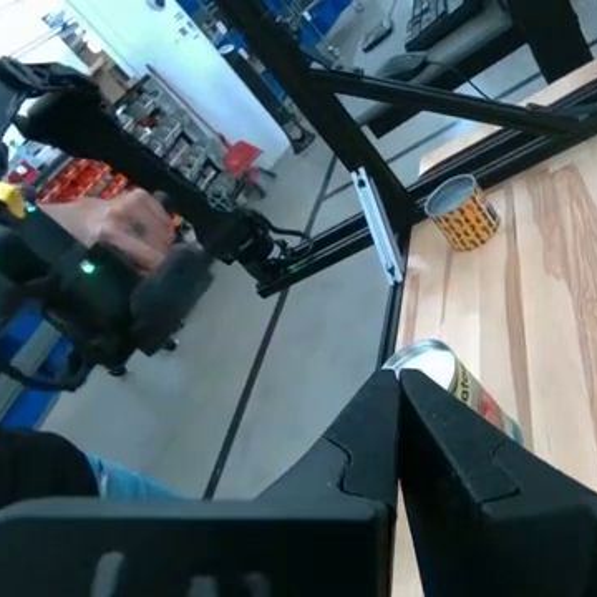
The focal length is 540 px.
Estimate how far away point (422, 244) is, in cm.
67.5
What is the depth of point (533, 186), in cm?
60.5
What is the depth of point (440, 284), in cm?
59.5
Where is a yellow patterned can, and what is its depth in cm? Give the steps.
Position in the image: (460, 209)
Opposite edges: (439, 228), (484, 200)
Span in the image = sqrt((484 - 439)^2 + (228 - 200)^2) = 53 px
Physical span ≈ 5.6 cm
Depth = focal length * physical span / span in the image = 540 * 5.6 / 53 = 57.1 cm
